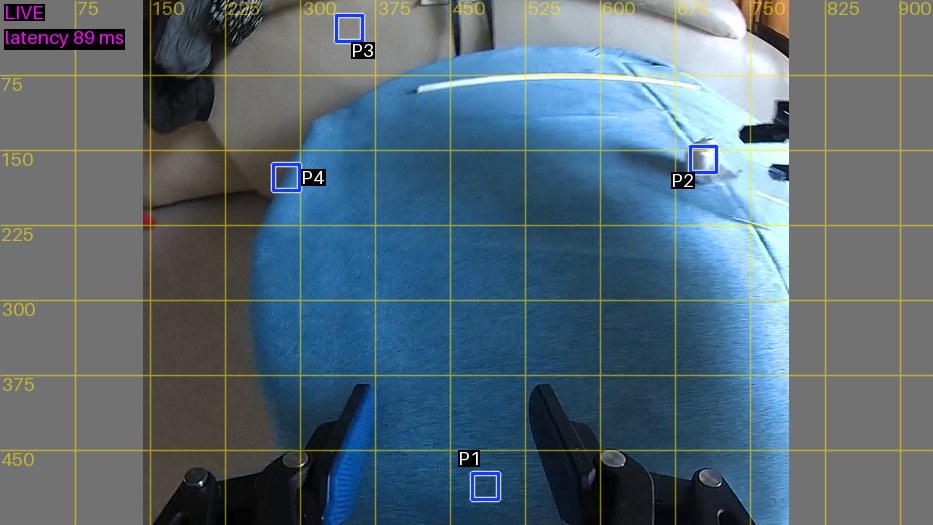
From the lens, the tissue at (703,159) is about 26.3 cm away.
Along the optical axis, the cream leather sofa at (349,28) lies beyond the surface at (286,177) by 32.1 cm.
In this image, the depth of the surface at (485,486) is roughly 12.9 cm.
